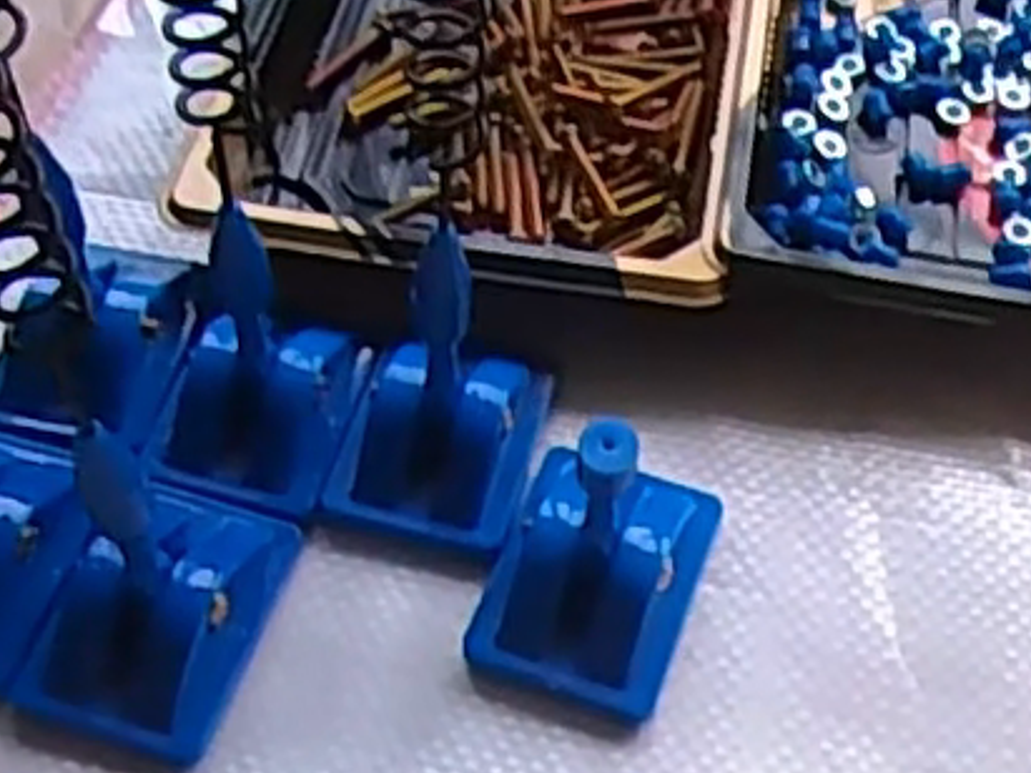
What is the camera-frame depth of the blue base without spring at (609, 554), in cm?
26.8
